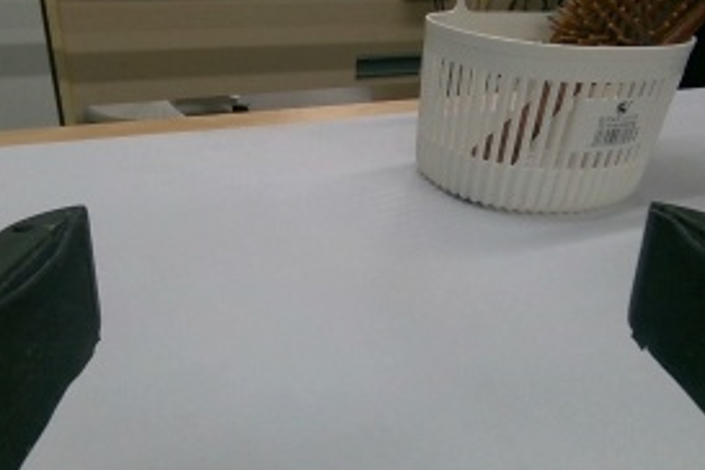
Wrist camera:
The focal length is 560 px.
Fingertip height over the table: 10 centimetres.
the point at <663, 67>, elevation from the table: 9 centimetres.
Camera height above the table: 16 centimetres.
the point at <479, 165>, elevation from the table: 3 centimetres.
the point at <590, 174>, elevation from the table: 3 centimetres.
